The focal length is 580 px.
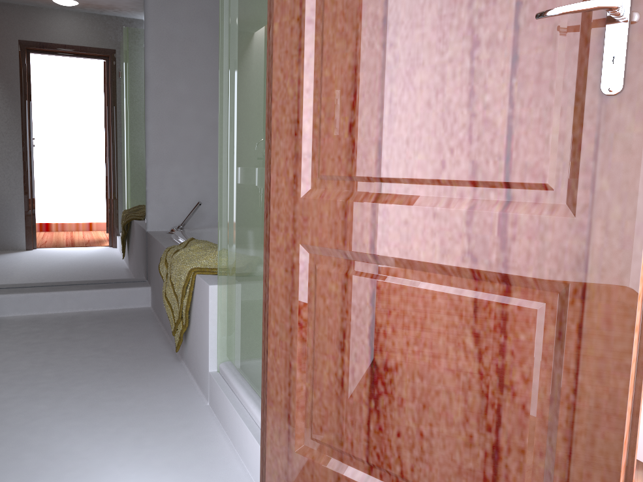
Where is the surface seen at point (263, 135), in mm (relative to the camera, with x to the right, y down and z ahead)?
(-168, -303, 1670)

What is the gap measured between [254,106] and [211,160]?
2.14m

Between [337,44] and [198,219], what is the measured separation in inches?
115

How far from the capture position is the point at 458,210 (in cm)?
89

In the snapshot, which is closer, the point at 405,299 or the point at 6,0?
the point at 405,299

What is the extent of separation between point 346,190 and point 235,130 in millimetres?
990

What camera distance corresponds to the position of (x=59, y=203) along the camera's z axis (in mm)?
3454

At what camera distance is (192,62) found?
368 cm

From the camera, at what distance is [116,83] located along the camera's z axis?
11.5ft

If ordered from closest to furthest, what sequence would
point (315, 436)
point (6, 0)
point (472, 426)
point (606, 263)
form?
point (606, 263) < point (472, 426) < point (315, 436) < point (6, 0)

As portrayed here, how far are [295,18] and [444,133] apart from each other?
391 mm

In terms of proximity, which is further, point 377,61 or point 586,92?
point 377,61

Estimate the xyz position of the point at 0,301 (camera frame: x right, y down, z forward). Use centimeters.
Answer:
(-181, 34, 325)

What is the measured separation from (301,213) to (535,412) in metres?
0.53

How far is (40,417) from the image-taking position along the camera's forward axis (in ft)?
6.55

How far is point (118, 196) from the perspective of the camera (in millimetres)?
3582

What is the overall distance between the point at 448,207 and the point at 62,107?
123 inches

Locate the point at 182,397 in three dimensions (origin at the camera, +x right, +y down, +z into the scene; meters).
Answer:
(-0.53, 0.60, 2.21)

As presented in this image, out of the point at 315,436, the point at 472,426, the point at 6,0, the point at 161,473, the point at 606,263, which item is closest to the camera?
the point at 606,263

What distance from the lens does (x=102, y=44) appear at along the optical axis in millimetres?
3437

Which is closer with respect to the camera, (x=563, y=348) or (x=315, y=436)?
(x=563, y=348)

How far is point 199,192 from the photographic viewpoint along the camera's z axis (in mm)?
3801

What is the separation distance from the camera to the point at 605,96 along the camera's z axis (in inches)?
29.3
